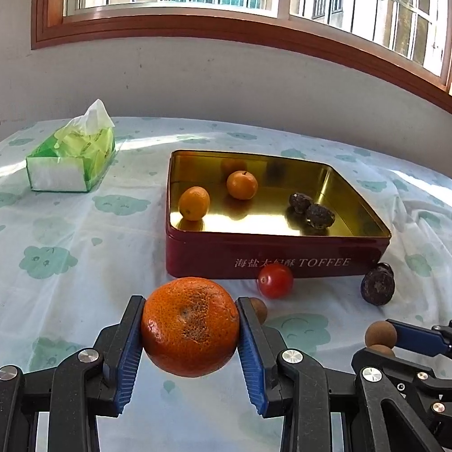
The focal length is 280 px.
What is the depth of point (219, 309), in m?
0.10
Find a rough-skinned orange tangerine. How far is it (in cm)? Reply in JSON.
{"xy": [190, 327], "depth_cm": 9.4}
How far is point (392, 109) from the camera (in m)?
0.63
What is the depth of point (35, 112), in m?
0.76
